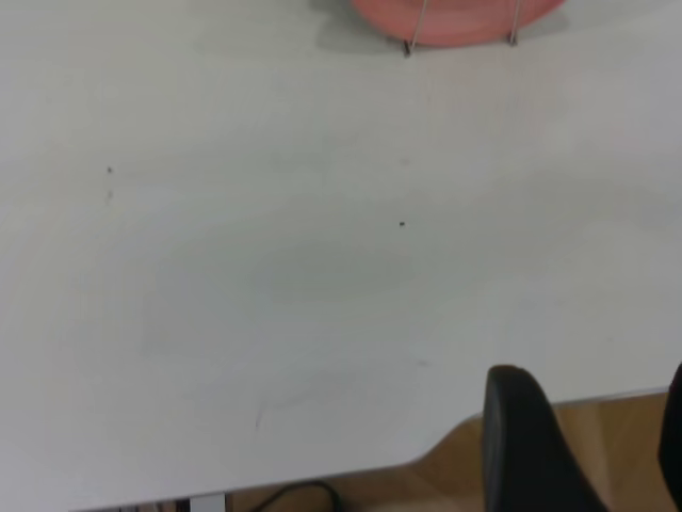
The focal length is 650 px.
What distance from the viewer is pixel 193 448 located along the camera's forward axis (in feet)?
1.317

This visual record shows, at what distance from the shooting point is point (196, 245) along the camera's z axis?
45.0 centimetres

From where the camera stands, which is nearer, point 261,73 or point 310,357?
point 310,357

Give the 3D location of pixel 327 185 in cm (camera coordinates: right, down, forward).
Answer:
(-1.5, -5.7, 46.8)

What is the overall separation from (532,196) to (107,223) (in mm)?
299

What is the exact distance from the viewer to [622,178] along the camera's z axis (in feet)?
1.543

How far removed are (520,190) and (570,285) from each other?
77mm

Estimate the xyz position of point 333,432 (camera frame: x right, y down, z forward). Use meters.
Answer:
(-0.009, 0.104, 0.404)

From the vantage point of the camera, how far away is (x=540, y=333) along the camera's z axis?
0.428 m

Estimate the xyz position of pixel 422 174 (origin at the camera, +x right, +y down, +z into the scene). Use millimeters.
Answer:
(54, -65, 471)

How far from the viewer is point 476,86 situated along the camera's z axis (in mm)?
499

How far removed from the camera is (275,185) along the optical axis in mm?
468

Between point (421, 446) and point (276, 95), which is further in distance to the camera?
point (276, 95)

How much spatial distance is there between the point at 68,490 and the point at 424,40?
399 mm

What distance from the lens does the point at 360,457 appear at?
39.9 cm

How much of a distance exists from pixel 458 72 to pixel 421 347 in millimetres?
221

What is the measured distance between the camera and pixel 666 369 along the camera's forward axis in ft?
1.375

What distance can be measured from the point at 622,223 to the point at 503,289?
99mm

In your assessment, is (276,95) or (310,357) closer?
(310,357)

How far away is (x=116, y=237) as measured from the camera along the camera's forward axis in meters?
0.452

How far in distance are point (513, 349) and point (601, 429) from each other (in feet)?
0.231
